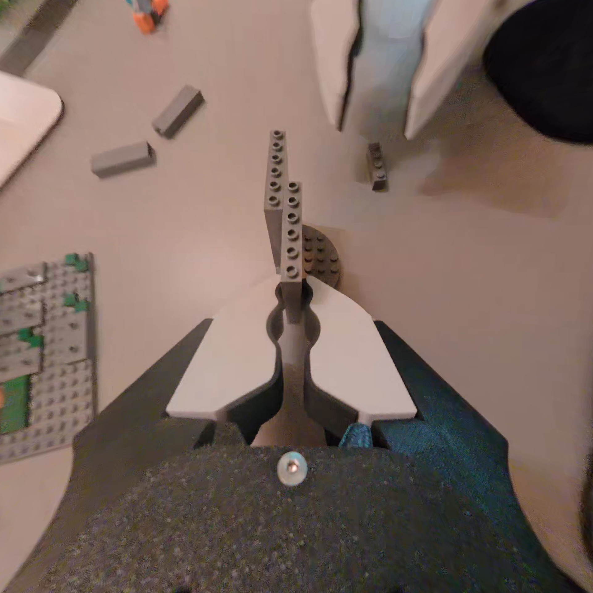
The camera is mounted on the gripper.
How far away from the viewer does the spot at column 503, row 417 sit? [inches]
about 5.4 in
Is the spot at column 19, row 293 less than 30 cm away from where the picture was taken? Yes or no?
yes
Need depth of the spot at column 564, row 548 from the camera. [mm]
about 120 mm
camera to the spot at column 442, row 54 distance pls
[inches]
about 4.6 in
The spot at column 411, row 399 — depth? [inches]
about 2.6 in
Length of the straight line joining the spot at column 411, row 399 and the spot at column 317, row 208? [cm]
about 14.8 cm
